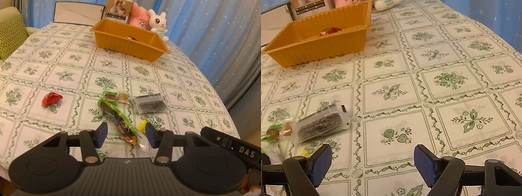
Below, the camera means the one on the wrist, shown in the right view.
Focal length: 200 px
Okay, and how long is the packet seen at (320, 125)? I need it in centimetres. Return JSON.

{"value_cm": 8.9}

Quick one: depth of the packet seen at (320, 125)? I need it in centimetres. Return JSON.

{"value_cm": 27.1}

